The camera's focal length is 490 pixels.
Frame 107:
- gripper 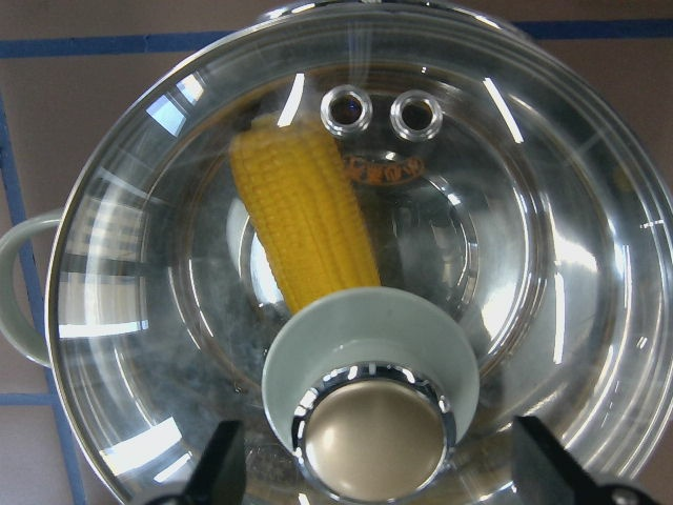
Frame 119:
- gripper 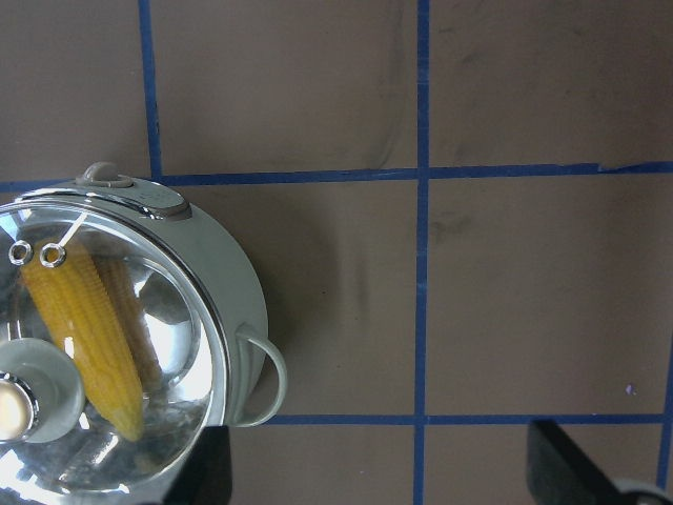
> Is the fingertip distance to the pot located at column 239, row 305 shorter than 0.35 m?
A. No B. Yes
B.
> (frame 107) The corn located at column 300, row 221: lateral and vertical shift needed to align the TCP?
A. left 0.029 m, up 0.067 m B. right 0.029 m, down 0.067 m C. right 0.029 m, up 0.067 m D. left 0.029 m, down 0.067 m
A.
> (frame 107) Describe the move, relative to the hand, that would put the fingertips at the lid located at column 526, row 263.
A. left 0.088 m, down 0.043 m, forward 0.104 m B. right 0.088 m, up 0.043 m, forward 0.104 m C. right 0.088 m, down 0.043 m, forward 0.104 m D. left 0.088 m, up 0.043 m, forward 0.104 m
B.
